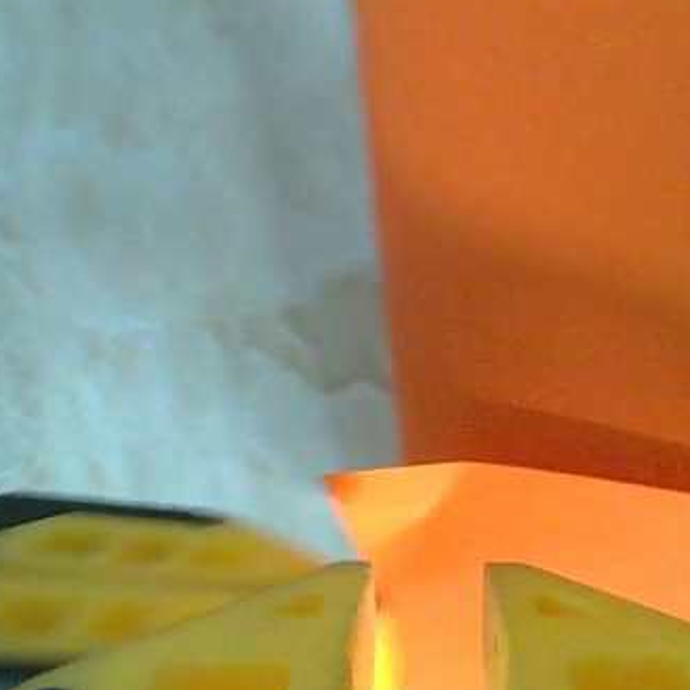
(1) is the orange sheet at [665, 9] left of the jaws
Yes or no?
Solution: no
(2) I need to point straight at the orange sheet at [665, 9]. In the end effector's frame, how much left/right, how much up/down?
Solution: 0.032 meters to the right / 0.058 meters up
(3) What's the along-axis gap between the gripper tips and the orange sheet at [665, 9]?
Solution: 0.048 meters
